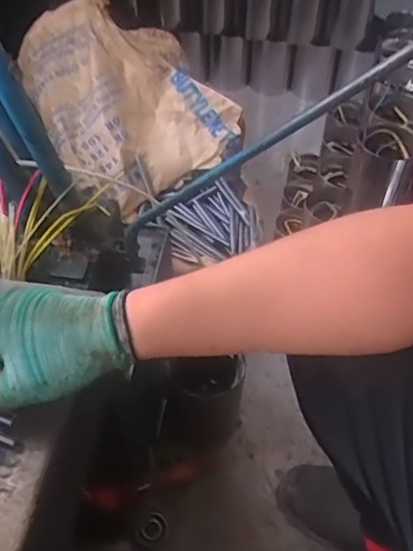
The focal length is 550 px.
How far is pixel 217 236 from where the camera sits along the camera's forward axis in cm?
108.1

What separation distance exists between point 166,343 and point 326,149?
72.5cm

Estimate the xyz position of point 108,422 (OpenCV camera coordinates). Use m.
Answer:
(-0.148, 0.223, 0.837)

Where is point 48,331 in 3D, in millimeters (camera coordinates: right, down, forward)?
(-112, 40, 395)

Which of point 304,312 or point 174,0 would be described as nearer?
point 304,312

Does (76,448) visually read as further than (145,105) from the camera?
No

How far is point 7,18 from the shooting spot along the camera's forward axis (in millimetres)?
1394

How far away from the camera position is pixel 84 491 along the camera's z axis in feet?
2.475

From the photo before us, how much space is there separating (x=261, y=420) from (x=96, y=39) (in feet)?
2.538

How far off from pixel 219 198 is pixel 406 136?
39.9 centimetres

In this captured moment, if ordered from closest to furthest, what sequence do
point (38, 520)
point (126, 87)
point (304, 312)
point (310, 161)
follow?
1. point (304, 312)
2. point (38, 520)
3. point (126, 87)
4. point (310, 161)

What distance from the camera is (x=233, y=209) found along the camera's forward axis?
1.087 m

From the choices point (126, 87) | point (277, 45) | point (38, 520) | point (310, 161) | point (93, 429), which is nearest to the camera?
point (38, 520)

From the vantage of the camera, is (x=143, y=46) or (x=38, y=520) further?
(x=143, y=46)

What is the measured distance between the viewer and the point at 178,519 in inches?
31.42

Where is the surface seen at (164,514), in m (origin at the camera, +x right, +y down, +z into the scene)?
(-0.061, 0.348, 0.800)

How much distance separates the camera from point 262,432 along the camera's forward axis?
35.65 inches

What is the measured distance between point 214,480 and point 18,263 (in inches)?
17.85

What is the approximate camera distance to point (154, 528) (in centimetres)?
78.6

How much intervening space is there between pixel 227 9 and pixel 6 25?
59.1 cm

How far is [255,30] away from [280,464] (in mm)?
1221

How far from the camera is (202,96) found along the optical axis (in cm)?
105.0

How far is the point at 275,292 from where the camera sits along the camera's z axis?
1.346 feet
